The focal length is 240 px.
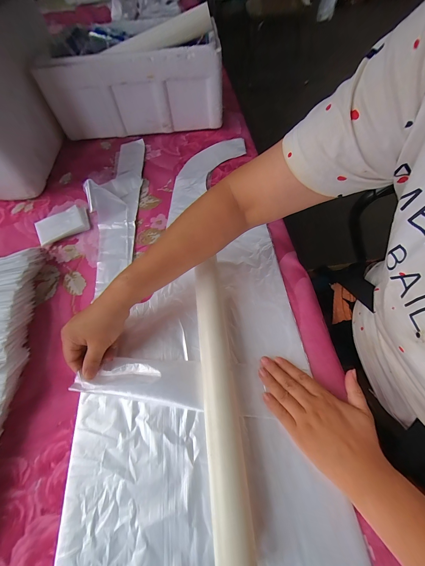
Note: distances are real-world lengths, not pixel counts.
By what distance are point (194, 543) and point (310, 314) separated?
299 millimetres

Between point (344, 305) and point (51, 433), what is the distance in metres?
0.490

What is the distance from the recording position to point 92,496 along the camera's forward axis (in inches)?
10.25

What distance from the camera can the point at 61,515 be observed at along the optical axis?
25.3cm

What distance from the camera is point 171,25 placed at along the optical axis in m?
0.454

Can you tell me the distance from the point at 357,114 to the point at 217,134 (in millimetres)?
473

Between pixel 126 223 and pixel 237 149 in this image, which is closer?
pixel 126 223

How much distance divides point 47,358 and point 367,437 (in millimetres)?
417

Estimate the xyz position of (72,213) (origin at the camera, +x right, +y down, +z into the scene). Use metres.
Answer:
(-0.268, -0.133, 0.451)

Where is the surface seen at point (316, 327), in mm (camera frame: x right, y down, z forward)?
(155, 67, 350)

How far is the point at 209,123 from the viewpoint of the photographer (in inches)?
22.99

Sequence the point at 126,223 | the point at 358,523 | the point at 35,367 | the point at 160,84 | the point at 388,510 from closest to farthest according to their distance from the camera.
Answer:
the point at 388,510 → the point at 358,523 → the point at 35,367 → the point at 126,223 → the point at 160,84

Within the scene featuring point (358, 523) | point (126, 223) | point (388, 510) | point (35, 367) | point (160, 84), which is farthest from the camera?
point (160, 84)

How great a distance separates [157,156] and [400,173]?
0.497 m

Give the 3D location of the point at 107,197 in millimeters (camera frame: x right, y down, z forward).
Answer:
(-205, -166, 457)

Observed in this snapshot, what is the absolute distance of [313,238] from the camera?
556 mm

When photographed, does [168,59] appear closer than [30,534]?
No

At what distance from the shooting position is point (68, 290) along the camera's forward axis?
0.392 meters

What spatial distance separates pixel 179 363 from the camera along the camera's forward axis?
1.048 feet

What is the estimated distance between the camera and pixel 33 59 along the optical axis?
1.465 feet

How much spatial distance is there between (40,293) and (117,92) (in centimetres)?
45.5

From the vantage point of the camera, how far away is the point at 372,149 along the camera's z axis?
0.196 meters
